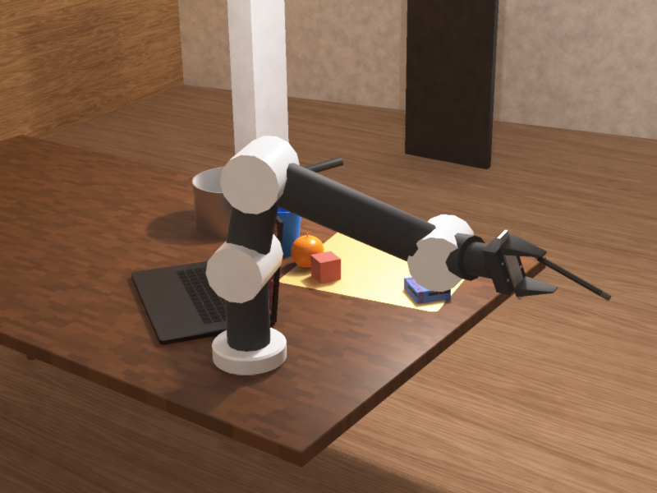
The estimated depth of the block seen at (325, 267) from the camera is 2.1m.
The camera sees the surface at (70, 180) at a depth of 2.8m.
The straight-line distance between the pencil seen at (574, 278) and the block seen at (325, 267) is 0.7m.
The pencil seen at (574, 278) appears at a camera distance of 1.6m.
Of the surface at (165, 70) and the surface at (654, 183), the shallower in depth is the surface at (654, 183).
